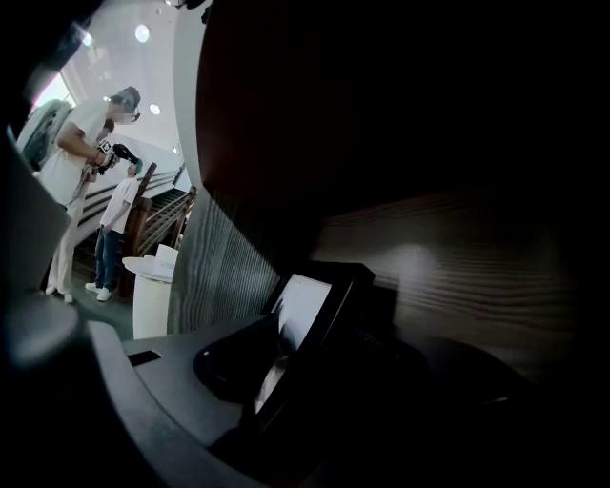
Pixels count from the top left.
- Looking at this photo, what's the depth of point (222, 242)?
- I'd estimate 14.2 centimeters.
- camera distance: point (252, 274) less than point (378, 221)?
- no
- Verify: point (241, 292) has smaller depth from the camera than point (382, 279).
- no
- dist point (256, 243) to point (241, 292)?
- Just about 5.9 centimeters.
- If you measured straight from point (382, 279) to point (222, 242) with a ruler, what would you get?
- ~15.4 centimeters
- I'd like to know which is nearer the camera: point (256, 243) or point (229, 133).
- Point (229, 133) is nearer.
